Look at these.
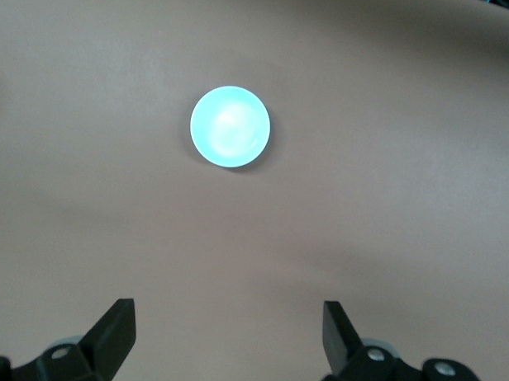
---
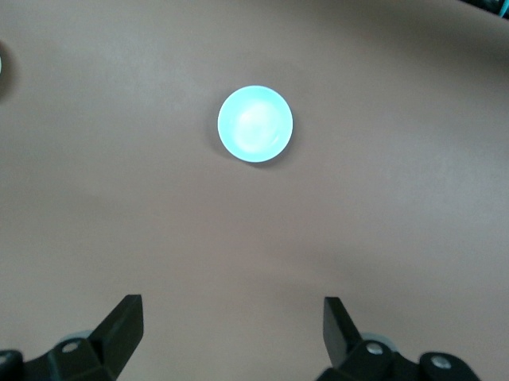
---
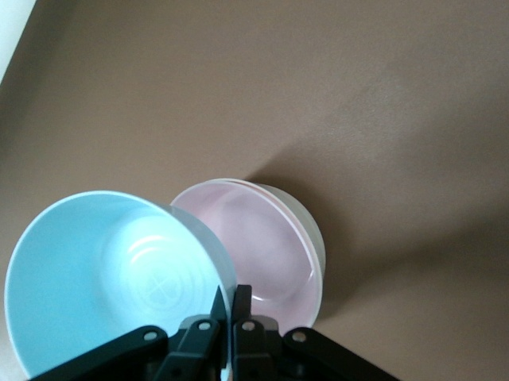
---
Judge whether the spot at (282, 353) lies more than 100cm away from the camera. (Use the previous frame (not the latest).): No
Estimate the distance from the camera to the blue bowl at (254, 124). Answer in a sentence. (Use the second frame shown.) The blue bowl at (254, 124) appears at a camera distance of 53.0cm.
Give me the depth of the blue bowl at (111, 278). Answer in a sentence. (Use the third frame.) The estimated depth of the blue bowl at (111, 278) from the camera is 18.1cm.
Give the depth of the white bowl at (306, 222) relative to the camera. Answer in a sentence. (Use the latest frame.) Relative to the camera, the white bowl at (306, 222) sits at a depth of 20.0cm.
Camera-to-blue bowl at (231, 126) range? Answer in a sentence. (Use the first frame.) In camera coordinates, the blue bowl at (231, 126) has a depth of 51.9cm.
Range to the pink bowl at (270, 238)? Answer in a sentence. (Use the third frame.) From the lens, the pink bowl at (270, 238) is about 22.9cm away.
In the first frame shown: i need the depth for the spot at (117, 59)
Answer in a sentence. The distance between the camera and the spot at (117, 59) comes out to 51.5cm.
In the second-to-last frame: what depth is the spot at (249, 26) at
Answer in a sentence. The spot at (249, 26) is at a depth of 51.8cm.
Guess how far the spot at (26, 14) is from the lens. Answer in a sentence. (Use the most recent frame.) The estimated depth of the spot at (26, 14) from the camera is 34.7cm.
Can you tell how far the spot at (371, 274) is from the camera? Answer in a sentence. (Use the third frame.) The z-distance from the camera to the spot at (371, 274) is 20.7cm.
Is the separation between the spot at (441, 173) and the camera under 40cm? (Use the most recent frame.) Yes
